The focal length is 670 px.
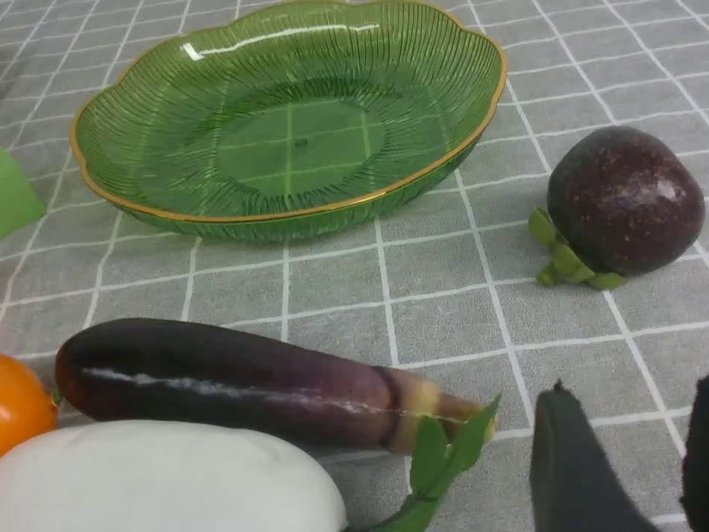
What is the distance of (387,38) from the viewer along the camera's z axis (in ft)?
1.484

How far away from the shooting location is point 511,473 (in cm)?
23.5

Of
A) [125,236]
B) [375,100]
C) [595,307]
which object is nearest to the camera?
[595,307]

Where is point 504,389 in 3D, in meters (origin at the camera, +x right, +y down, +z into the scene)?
(0.059, 0.049, 0.263)

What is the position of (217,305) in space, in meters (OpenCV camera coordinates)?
(-0.066, 0.019, 0.324)

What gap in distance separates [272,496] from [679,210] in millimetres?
186

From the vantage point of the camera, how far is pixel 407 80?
1.459ft

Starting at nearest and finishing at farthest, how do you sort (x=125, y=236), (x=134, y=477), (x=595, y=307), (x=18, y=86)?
(x=134, y=477), (x=595, y=307), (x=125, y=236), (x=18, y=86)

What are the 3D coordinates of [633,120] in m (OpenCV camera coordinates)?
(0.160, -0.083, 0.383)

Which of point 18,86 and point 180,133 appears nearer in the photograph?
point 180,133

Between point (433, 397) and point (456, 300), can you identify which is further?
point (456, 300)

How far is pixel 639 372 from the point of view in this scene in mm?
258

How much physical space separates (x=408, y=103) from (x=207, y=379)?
0.843ft

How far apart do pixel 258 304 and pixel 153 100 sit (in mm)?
198

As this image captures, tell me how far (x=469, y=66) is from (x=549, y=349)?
202mm

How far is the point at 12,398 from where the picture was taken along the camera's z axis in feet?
0.807

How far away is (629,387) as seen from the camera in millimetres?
255

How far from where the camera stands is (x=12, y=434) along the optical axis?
244 millimetres

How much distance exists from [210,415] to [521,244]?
169mm

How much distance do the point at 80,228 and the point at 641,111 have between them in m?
0.329

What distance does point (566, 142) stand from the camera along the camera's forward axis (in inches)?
14.85

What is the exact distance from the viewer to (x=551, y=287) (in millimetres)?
299

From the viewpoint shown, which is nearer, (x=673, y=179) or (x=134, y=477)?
(x=134, y=477)
